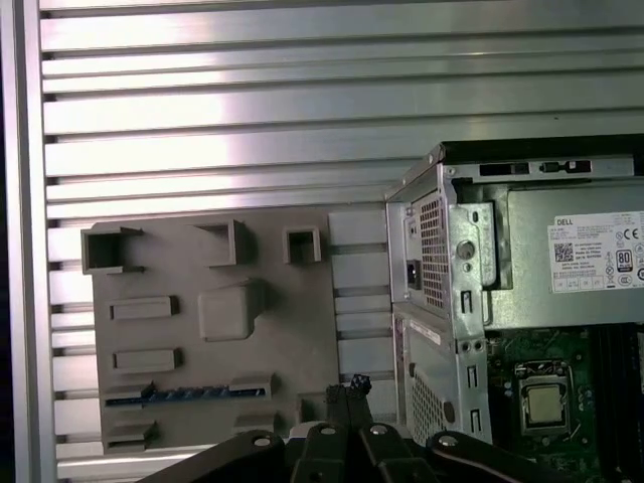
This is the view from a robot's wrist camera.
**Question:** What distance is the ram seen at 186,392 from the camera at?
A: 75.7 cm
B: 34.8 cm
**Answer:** B

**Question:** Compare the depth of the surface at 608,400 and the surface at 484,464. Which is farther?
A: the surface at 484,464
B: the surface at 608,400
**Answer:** B

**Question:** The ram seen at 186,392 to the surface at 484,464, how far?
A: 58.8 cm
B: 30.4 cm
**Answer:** B

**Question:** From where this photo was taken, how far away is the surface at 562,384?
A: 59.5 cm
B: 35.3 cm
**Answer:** B

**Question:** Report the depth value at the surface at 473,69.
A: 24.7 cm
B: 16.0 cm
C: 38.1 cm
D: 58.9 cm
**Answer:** C

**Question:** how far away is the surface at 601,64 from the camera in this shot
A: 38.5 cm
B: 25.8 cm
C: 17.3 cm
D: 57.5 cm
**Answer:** A

